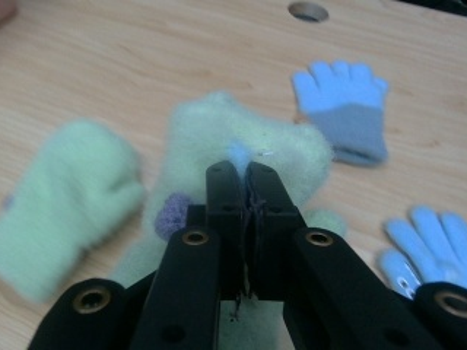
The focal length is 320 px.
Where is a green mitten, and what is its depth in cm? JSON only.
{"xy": [79, 191], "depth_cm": 19.4}
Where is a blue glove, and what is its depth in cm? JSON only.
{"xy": [456, 251], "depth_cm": 20.2}
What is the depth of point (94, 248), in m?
0.196
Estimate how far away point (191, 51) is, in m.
0.318
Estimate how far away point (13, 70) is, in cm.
28.4
